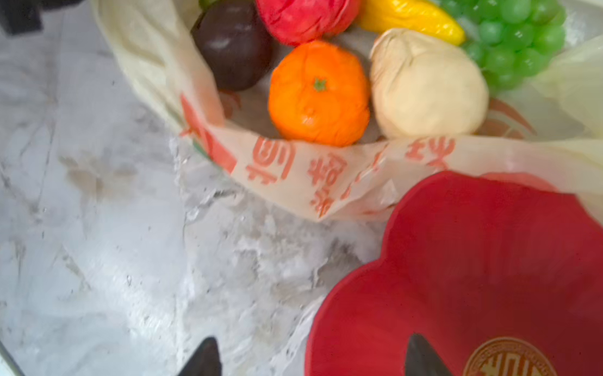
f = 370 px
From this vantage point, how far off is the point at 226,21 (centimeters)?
around 22.5 cm
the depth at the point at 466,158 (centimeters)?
around 18.7 cm
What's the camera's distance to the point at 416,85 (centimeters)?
around 20.3 cm
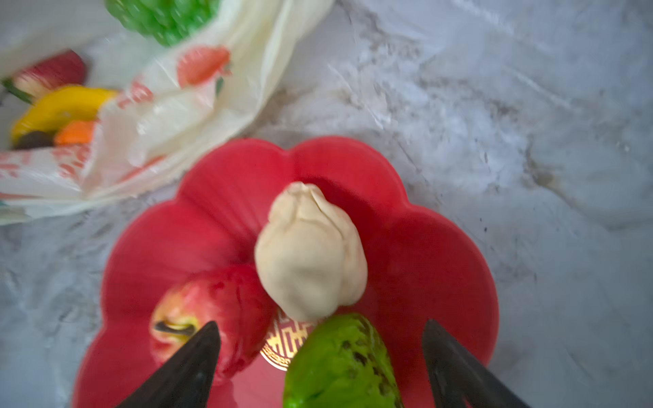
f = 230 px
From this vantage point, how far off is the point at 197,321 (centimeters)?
around 12.5 cm
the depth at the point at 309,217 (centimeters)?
around 13.4 cm
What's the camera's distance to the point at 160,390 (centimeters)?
around 6.2 cm
